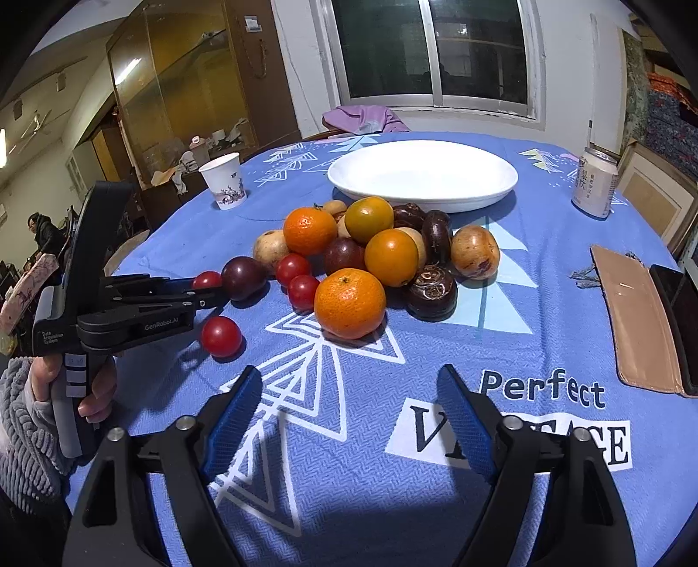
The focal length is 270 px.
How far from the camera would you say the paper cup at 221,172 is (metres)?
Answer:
0.35
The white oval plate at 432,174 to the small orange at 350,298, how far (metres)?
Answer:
0.29
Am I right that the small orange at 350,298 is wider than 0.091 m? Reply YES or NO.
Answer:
NO.
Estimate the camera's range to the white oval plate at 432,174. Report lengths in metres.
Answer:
0.36
